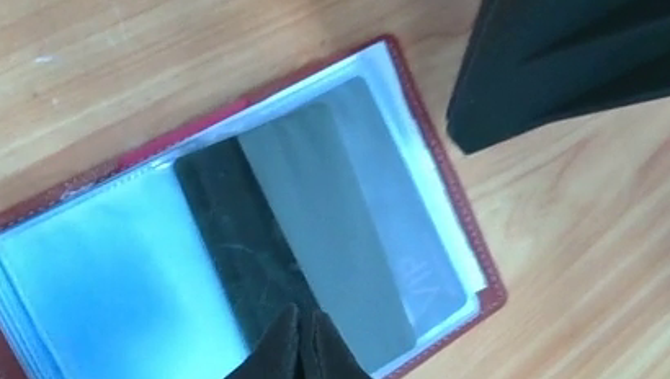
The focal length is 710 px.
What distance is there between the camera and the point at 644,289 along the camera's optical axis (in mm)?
292

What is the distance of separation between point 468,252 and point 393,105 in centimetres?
5.7

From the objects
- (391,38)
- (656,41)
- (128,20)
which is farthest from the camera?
(391,38)

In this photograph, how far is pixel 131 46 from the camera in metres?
0.21

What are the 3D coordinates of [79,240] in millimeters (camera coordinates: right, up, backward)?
(-70, -14, -191)

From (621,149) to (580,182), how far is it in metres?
0.03

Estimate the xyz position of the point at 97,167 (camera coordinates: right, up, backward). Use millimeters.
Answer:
(-68, 6, -200)

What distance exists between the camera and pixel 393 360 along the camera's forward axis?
0.744 feet

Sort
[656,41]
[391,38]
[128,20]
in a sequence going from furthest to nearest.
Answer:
1. [391,38]
2. [128,20]
3. [656,41]

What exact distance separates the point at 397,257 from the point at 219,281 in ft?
0.20

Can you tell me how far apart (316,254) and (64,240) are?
0.242 feet

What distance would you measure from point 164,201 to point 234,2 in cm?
6.7

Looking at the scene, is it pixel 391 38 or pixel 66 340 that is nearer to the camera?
pixel 66 340

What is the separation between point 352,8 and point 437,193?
0.221 feet

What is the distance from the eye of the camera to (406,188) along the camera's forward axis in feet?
0.76

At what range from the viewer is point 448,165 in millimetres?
246

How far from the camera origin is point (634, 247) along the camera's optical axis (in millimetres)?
291

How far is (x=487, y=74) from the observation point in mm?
190

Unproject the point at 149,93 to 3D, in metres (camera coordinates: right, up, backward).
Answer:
(-0.055, 0.028, -0.208)

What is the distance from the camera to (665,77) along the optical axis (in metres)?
0.18

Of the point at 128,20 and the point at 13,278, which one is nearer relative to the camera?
the point at 13,278

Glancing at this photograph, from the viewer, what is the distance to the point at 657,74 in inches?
7.35

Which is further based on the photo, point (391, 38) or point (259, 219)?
point (391, 38)
